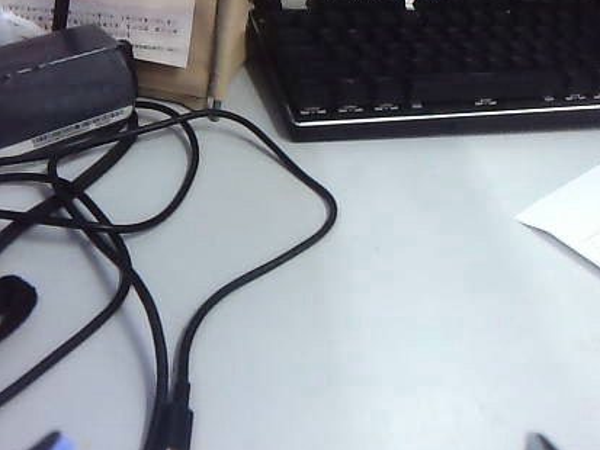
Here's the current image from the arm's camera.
Query: Estimate how far from the lens pixel (337,314) is.
A: 293 mm
B: 168 mm
Result: A
Query: How far away does pixel (465,256) sit from the point where this was shot?
A: 471 mm
B: 332 mm
Result: B
Query: What's the camera depth reading for pixel (16,189)?
A: 757 mm
B: 331 mm
C: 219 mm
D: 501 mm
Result: B
Query: How long would a straight line from pixel (465,256) to pixel (337,314) be?
A: 45 mm
B: 25 mm
C: 81 mm
D: 14 mm
Result: C
Query: Looking at this photo, what's the depth of pixel (170,142)?
A: 376 mm
B: 194 mm
Result: A
Query: How far from the camera would you say pixel (314,412) is?
A: 117 mm
B: 256 mm
C: 54 mm
Result: B
